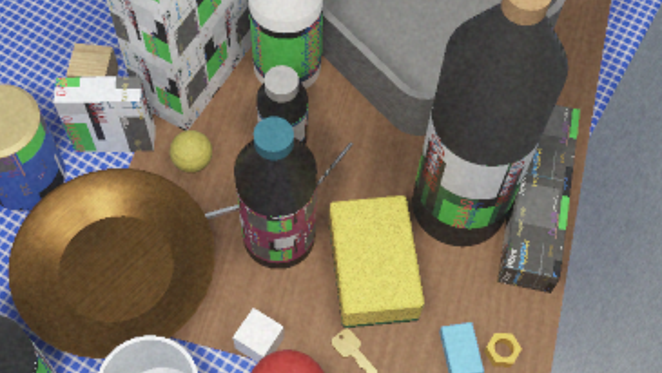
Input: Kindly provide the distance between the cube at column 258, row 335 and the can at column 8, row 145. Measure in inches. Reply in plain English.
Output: That's roughly 10.3 inches.
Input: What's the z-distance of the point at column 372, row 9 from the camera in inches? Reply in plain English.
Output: About 39.5 inches from the camera.
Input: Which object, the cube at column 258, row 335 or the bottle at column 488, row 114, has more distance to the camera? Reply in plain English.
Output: The cube, by depth.
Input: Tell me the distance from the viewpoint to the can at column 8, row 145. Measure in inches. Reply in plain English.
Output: It's 31.5 inches away.
